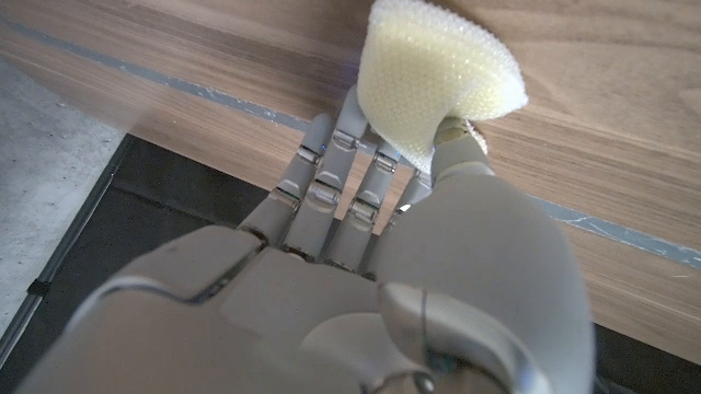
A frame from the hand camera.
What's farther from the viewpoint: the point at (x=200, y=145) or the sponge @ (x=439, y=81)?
The point at (x=200, y=145) lies farther out.
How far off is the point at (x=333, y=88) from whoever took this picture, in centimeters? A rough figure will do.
Around 15 cm.
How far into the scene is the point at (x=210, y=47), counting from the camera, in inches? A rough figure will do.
Around 6 in.
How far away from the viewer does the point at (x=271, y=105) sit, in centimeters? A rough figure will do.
I'd say 20 cm.
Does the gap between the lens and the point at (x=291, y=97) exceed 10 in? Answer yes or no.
no
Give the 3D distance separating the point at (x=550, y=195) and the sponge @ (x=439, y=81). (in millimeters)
It's about 125 mm.
